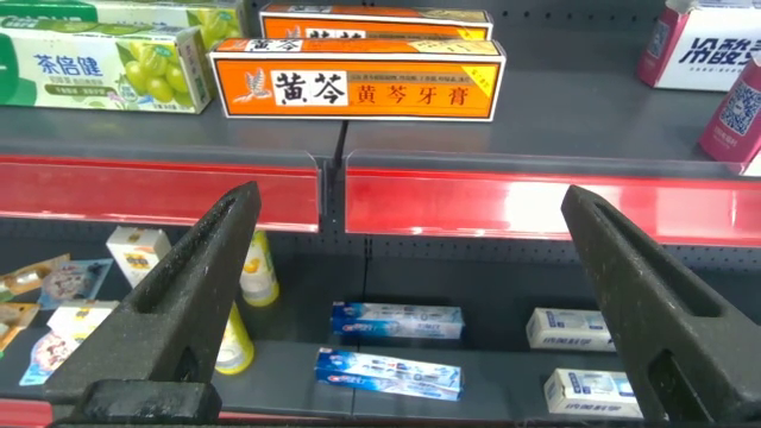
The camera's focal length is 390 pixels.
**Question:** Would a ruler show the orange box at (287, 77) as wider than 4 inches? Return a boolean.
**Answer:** False

